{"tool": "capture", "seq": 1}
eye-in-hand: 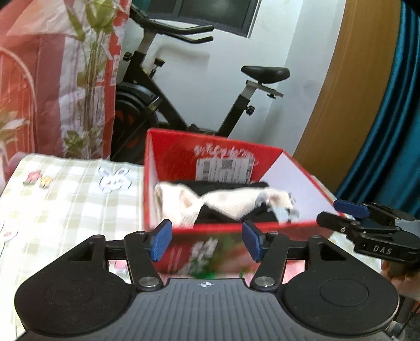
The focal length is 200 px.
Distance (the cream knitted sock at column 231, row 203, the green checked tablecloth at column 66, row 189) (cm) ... 32.6
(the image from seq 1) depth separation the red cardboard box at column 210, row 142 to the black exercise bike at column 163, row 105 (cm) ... 58.7
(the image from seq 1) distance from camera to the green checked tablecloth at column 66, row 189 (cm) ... 32.5
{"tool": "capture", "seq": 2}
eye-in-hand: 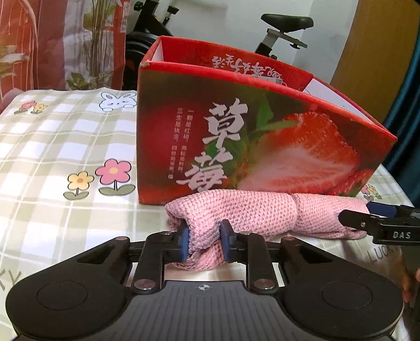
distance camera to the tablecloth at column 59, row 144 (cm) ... 21.5
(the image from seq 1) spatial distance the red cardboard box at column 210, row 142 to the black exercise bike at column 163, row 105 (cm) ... 70.5
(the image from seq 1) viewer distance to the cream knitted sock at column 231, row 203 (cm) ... 29.7
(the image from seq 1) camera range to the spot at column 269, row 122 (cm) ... 122.0
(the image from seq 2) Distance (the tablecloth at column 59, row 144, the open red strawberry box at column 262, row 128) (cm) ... 24.9
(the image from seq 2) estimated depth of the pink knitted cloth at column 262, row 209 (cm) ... 16.6
